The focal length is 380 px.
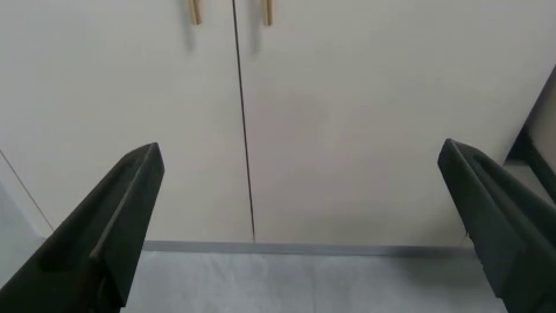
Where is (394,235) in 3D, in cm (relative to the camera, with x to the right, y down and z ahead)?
(21.5, 14.6, 70.2)

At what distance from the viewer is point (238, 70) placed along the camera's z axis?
487mm

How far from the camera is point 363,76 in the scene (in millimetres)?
492

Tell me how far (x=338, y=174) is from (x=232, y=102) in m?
0.207

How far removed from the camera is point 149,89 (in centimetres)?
50.3

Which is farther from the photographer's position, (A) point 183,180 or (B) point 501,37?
(A) point 183,180

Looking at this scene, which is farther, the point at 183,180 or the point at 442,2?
the point at 183,180

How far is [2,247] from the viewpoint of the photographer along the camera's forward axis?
0.634 metres

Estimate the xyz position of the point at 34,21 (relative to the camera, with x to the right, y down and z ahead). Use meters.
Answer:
(-0.286, -0.157, 0.445)

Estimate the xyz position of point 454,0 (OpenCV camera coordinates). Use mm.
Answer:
(195, -173, 429)

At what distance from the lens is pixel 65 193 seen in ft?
2.077

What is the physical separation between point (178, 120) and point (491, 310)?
0.676 m

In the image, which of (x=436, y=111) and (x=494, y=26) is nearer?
(x=494, y=26)

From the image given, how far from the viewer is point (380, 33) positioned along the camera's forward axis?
455 millimetres

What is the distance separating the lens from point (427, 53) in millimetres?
470

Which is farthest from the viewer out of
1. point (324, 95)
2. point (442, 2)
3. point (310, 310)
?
point (310, 310)

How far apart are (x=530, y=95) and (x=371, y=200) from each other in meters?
0.273

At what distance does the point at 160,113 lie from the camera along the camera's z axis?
1.737 ft

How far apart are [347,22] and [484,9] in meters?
0.154

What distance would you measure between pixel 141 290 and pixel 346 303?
0.406m

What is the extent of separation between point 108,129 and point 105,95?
2.25 inches

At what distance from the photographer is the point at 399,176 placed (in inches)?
23.92

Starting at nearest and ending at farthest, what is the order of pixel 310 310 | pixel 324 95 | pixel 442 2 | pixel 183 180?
pixel 442 2 → pixel 324 95 → pixel 183 180 → pixel 310 310
